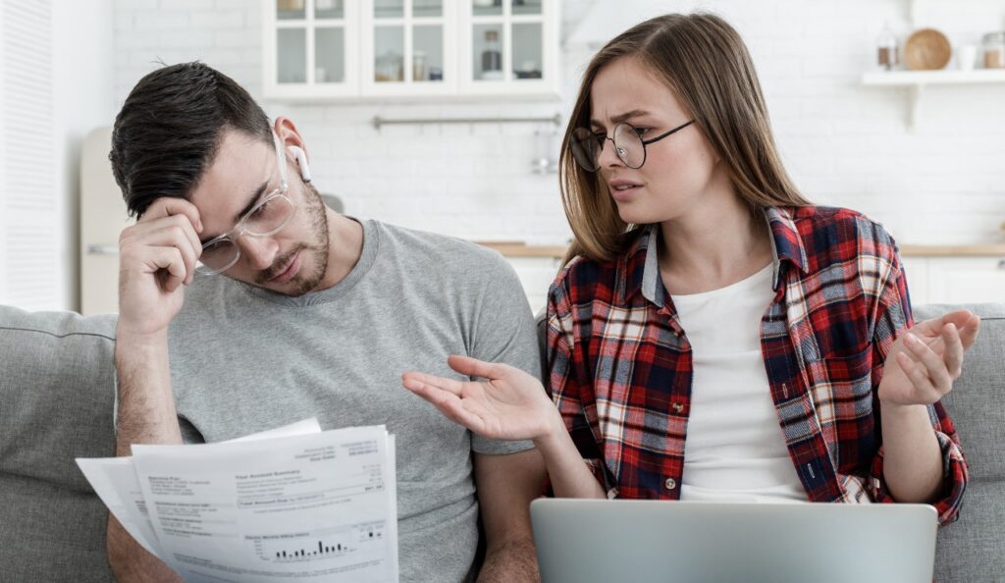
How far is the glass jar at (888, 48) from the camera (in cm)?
449.2
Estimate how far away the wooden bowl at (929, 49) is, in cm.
452.7
